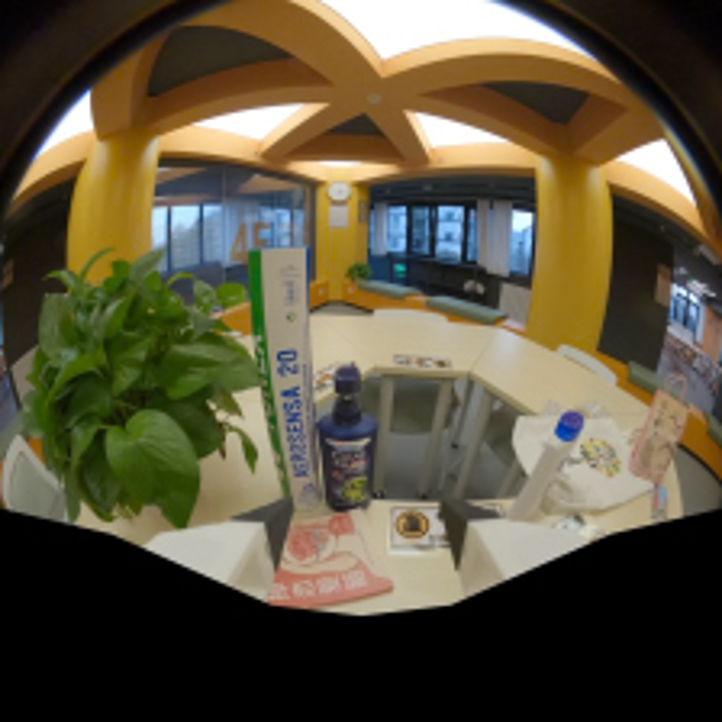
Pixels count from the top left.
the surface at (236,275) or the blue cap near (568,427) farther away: the surface at (236,275)
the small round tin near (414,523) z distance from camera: 38.8 centimetres
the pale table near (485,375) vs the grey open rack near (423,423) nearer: the pale table
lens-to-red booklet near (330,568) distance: 30.3 centimetres
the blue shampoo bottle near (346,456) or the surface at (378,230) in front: the blue shampoo bottle near (346,456)
